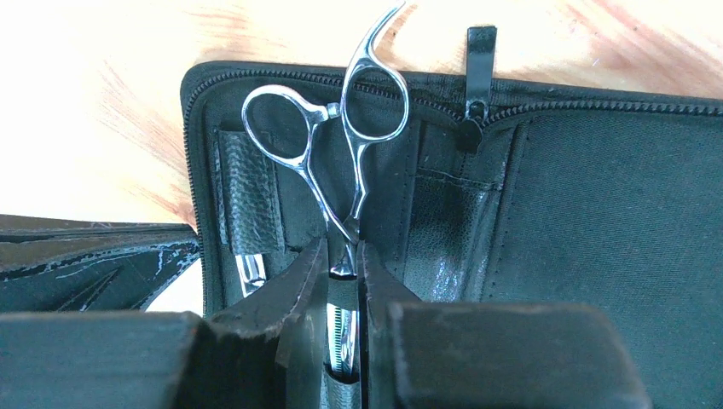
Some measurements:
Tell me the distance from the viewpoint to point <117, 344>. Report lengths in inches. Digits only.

1.2

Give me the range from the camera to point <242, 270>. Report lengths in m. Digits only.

0.161

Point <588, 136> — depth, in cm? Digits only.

11.3

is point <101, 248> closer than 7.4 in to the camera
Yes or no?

yes

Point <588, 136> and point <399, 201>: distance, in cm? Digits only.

6.5

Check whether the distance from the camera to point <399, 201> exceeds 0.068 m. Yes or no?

yes

